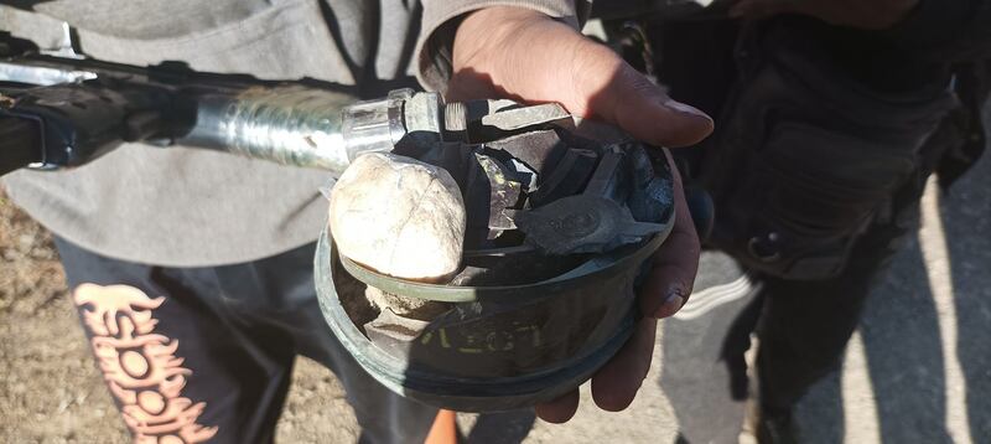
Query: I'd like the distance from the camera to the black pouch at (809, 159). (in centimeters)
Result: 67.0 centimeters
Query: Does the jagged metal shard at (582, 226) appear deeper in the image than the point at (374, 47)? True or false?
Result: False
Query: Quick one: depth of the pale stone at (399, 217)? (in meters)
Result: 0.429 meters
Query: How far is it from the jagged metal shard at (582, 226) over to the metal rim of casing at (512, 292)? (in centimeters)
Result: 4.6 centimeters
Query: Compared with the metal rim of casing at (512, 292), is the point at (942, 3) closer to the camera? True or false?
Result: False
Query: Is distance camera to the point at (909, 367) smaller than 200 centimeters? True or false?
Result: True
